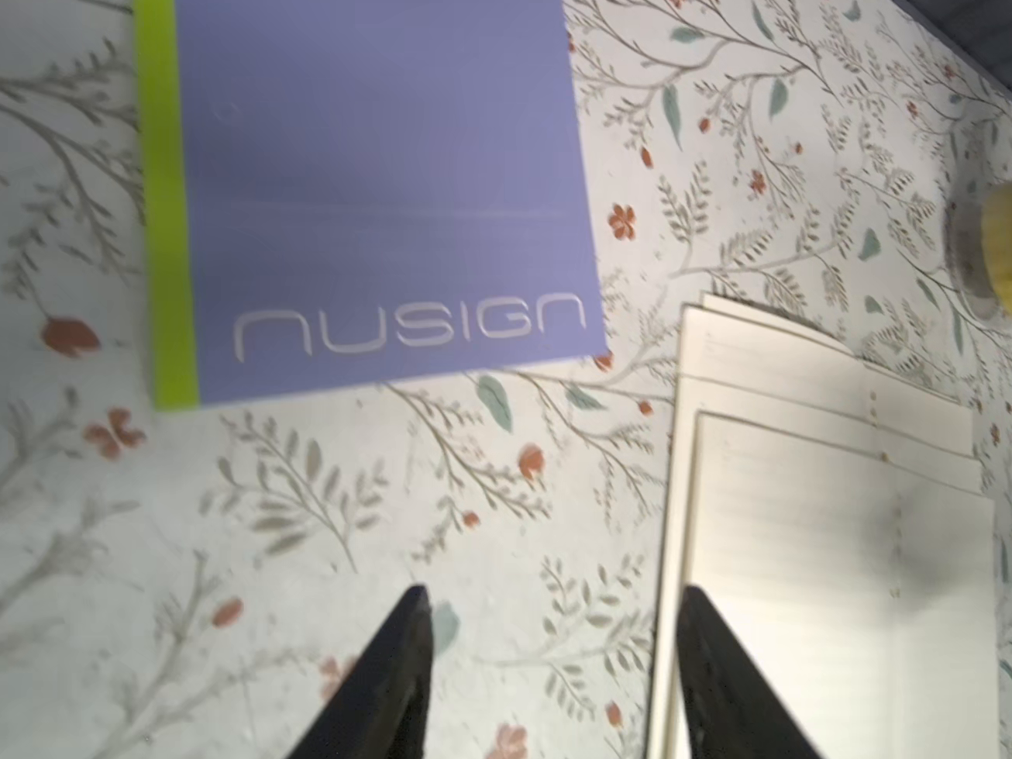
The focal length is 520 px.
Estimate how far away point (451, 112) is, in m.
0.202
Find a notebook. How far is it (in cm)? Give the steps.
Location: (370, 239)
Opposite edges: (142, 131), (574, 106)
Apparent span = sqrt((574 - 142)^2 + (131 - 106)^2) = 433 px
Physical span: about 15.6 cm
Distance = focal length * physical span / apparent span = 520 * 15.6 / 433 = 18.7 cm
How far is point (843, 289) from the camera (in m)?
0.336
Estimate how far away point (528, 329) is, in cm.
20.9
